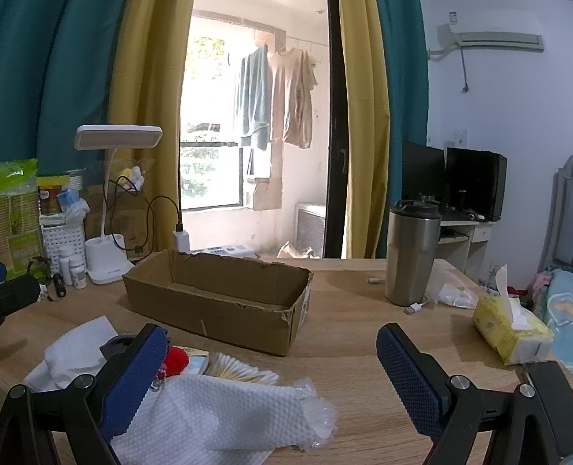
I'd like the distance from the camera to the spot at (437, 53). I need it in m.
Around 1.666 m.
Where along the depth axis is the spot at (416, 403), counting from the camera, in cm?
Around 6.7 cm.
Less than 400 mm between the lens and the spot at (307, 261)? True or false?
False.
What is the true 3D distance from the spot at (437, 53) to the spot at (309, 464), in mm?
Around 2615 mm.
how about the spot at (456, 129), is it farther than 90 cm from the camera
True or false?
True.
